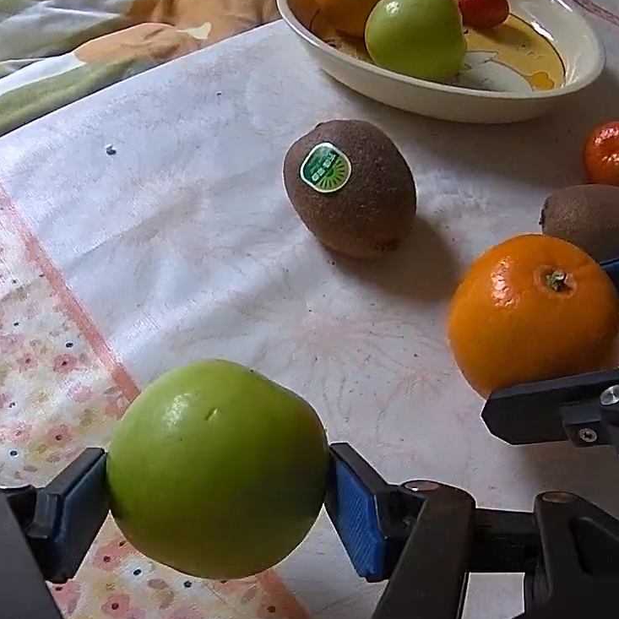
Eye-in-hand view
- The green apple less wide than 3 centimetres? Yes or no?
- no
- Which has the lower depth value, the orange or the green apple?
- the green apple
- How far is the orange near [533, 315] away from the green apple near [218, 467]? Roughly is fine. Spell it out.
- ten centimetres
